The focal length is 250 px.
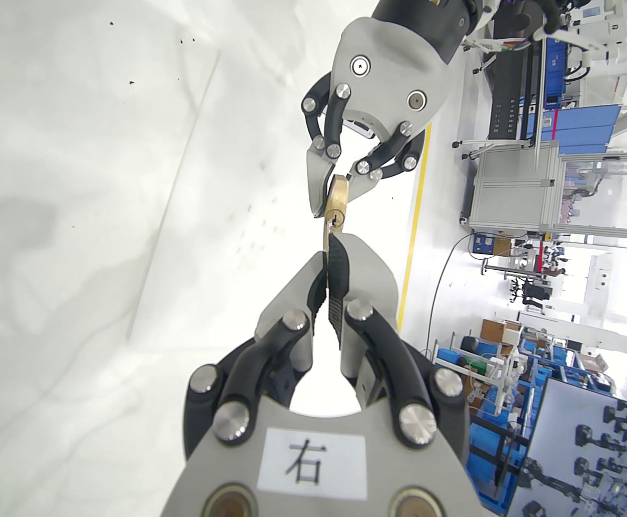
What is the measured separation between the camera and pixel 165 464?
248 millimetres

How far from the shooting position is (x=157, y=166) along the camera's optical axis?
0.211 meters

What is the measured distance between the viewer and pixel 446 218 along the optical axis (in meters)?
2.551

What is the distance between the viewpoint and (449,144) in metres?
2.373

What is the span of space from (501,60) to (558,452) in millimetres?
3392

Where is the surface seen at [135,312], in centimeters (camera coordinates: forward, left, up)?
(21.5, 15.5, -4.7)

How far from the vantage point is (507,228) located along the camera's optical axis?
264.6 cm

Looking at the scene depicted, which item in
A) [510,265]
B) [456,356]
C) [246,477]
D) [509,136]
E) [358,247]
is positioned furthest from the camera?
[510,265]

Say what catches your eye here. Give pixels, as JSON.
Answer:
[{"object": "padlock", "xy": [336, 199]}, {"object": "brass key", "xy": [326, 242]}]

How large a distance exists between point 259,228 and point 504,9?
4246mm

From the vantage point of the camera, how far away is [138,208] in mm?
206

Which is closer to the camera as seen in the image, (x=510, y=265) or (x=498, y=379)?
(x=498, y=379)

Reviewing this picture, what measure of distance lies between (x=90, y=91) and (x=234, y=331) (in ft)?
0.819

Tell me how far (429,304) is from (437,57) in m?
2.700

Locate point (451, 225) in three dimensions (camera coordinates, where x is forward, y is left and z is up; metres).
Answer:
(2.677, -1.515, 0.350)

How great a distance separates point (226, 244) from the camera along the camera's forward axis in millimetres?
261

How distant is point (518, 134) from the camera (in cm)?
225.4

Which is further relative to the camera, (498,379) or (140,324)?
(498,379)
